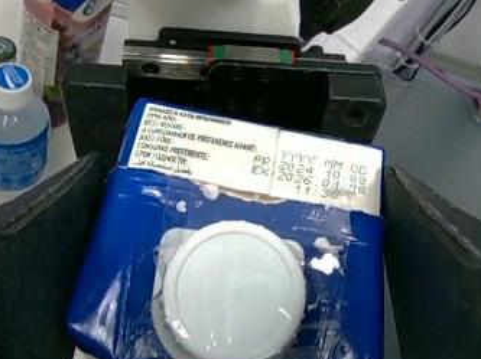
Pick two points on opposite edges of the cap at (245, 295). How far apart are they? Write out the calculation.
True size ≈ 2.8 cm
Edges: (162, 295), (305, 295)
Size in pixels = 305 − 162 = 143 px
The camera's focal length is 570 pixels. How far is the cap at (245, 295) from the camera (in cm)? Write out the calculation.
Distance = focal length × true size / size in pixels = 570 × 2.8 / 143 = 11.2 cm
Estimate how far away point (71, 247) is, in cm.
12.0
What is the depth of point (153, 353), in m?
0.112
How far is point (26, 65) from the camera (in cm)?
58.3
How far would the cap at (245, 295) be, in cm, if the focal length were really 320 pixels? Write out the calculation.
Distance = focal length × true size / size in pixels = 320 × 2.8 / 143 = 6.3 cm
